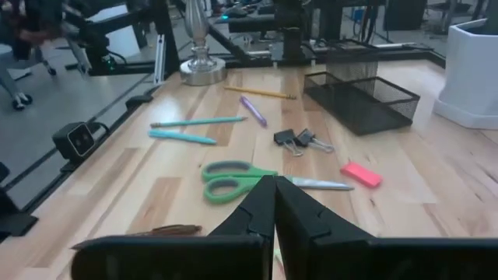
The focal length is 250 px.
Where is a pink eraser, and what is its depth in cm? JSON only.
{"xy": [353, 170], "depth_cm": 33.1}
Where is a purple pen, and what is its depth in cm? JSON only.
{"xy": [244, 100], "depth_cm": 53.9}
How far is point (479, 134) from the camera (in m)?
0.383
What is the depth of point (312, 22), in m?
0.701
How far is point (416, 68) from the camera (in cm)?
63.6
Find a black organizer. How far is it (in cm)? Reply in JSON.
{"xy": [370, 104], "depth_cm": 40.3}
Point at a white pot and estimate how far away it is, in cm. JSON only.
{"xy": [465, 105], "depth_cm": 39.3}
